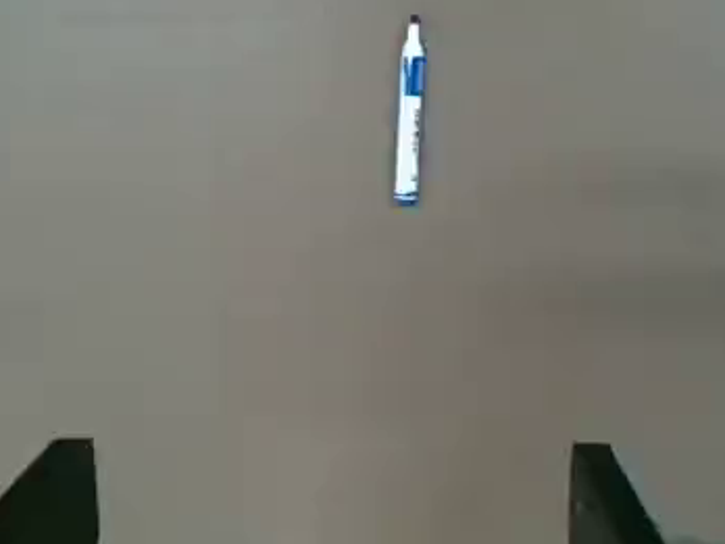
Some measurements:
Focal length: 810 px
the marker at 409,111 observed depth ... 0.579 metres
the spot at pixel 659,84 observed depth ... 0.566 metres
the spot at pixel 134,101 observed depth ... 0.600 metres
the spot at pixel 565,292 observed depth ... 0.605 metres
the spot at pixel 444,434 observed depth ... 0.637 metres
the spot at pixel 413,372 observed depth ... 0.628 metres
